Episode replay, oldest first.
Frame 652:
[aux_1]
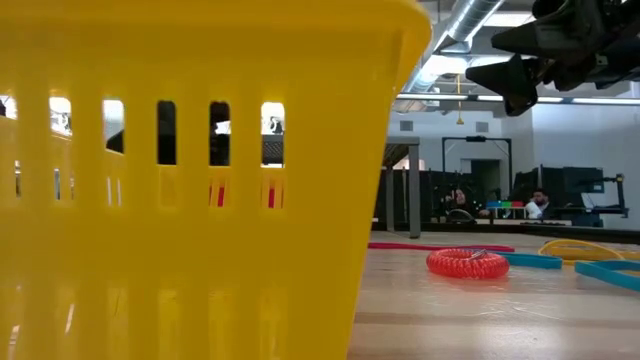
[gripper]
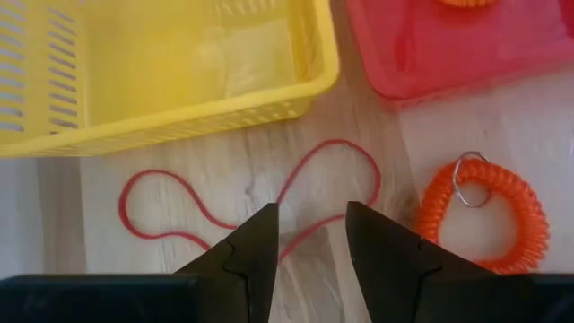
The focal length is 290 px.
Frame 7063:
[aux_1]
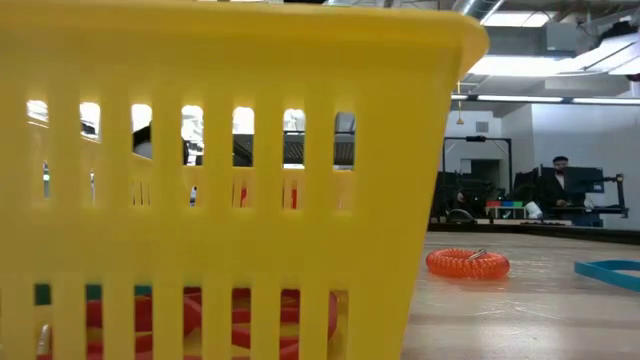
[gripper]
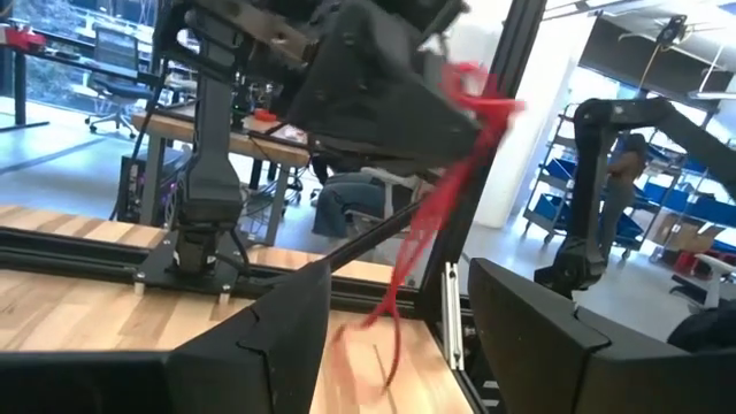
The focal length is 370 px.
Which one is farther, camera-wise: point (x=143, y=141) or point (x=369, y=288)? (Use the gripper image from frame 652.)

Point (x=143, y=141) is the more distant one.

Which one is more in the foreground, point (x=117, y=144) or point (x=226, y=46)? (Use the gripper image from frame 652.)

Going with point (x=117, y=144).

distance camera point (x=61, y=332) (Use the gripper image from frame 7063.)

It's 390mm away.

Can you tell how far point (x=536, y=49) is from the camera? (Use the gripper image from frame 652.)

Maybe 131mm.

